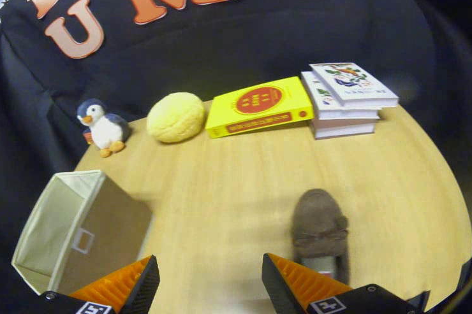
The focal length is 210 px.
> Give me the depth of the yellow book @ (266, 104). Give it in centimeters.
About 46.8 centimeters.
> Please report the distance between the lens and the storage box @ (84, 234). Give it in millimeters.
About 267 millimeters.
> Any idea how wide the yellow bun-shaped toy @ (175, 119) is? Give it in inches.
About 6.1 inches.
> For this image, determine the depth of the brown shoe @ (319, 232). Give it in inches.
About 9.3 inches.
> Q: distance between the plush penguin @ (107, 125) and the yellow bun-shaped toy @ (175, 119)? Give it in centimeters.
About 27.6 centimeters.
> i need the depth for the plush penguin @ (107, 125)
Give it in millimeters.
About 624 millimeters.
